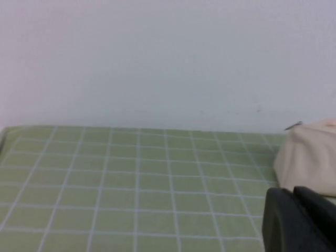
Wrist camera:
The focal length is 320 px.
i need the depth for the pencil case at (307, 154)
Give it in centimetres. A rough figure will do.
43 centimetres
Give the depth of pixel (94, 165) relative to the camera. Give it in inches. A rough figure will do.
19 inches
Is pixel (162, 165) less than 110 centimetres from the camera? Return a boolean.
true
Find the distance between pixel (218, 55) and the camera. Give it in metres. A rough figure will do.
0.57 metres
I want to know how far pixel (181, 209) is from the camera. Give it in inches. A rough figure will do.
16 inches
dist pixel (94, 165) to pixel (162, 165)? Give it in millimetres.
104 millimetres
